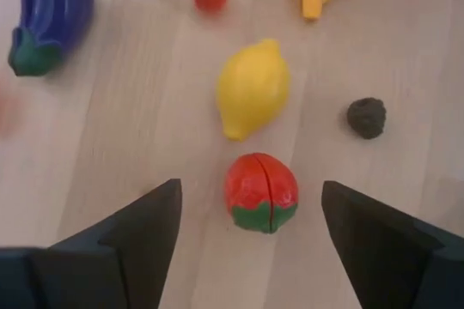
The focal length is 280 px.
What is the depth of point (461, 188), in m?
0.195
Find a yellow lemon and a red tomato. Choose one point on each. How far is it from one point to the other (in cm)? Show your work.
Yellow lemon: pixel (251, 87), depth ~ 15.0 cm
Red tomato: pixel (261, 192), depth ~ 14.7 cm
Difference across the image ~ 5.6 cm
Depth difference = 15.0 - 14.7 = 0.3 cm
Distance = sqrt(difference across the image**2 + depth difference**2) = sqrt(5.6**2 + 0.3**2) = 5.6 cm
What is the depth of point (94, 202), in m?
0.183
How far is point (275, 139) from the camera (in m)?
0.191
